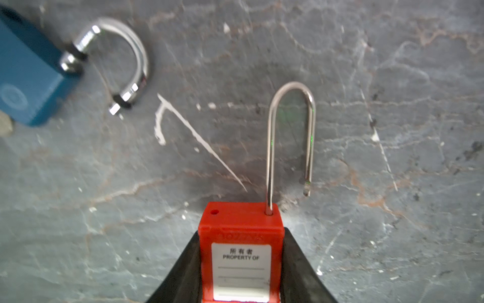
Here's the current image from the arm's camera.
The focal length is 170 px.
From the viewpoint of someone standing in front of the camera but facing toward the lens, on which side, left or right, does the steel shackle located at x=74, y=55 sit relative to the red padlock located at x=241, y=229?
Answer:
Right
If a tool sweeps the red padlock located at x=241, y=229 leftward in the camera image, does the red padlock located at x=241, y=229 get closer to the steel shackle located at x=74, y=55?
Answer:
Yes
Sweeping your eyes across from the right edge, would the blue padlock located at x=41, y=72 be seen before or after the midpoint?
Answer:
After
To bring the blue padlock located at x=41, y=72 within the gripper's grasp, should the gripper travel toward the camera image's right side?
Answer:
No
